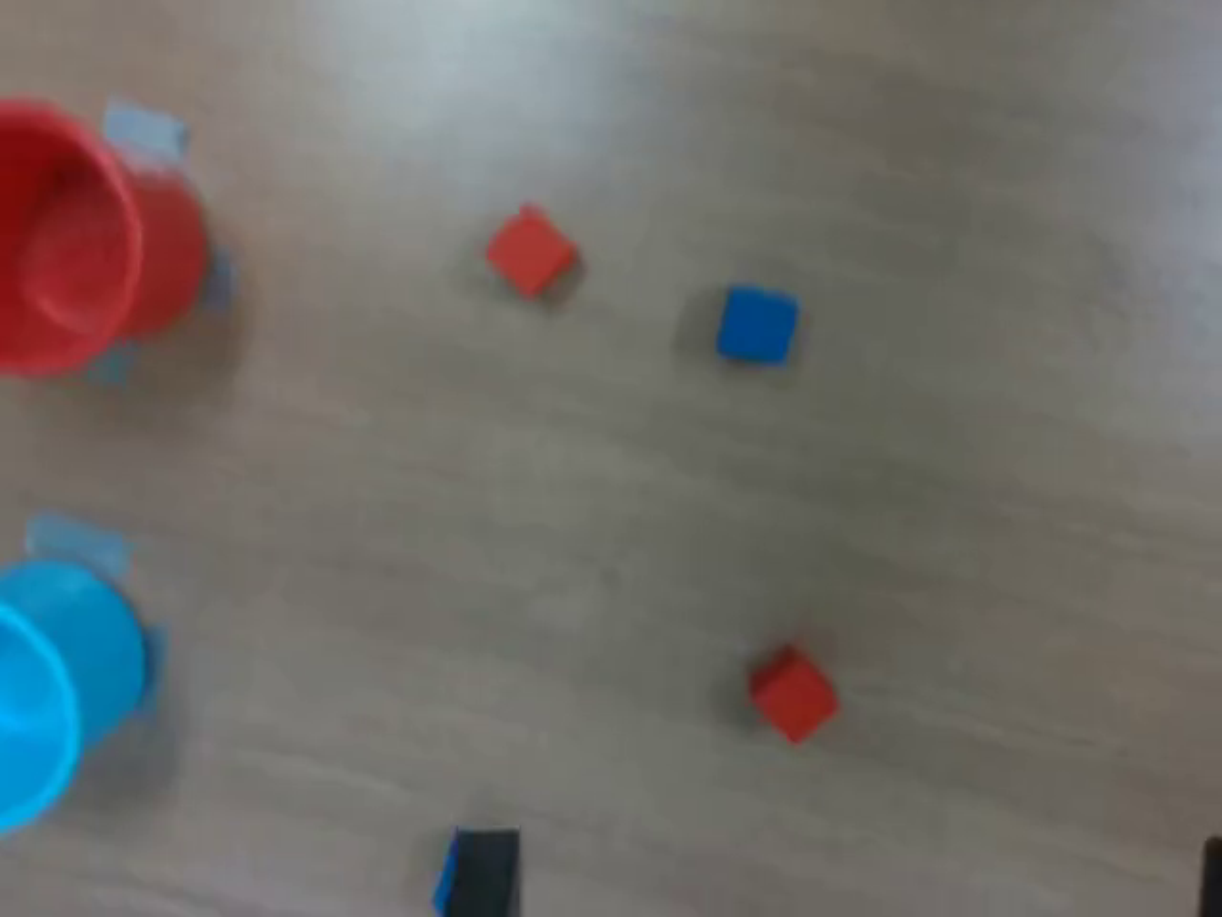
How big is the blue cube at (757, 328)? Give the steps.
Physical size ≈ 2.7 cm
Edge pixels: (751, 362), (765, 290)
Apparent size = √((765 - 751)² + (362 - 290)²) = 73 px
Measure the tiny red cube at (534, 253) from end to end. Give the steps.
Physical size ≈ 2.6 cm
Edge pixels: (506, 225), (556, 275)
Apparent size = √((556 - 506)² + (275 - 225)²) = 71 px
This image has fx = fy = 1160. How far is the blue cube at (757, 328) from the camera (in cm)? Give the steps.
Depth = focal length × physical size / apparent size = 1160 × 2.7 / 73 = 42.9 cm
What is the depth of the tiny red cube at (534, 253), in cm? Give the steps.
Depth = focal length × physical size / apparent size = 1160 × 2.6 / 71 = 42.5 cm
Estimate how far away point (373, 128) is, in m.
0.46
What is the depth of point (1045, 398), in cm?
46.1
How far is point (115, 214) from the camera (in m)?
0.47
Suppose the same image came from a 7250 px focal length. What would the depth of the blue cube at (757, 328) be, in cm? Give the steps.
Depth = focal length × physical size / apparent size = 7250 × 2.7 / 73 = 268.2 cm
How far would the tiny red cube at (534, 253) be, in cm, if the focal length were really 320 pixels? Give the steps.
Depth = focal length × physical size / apparent size = 320 × 2.6 / 71 = 11.7 cm
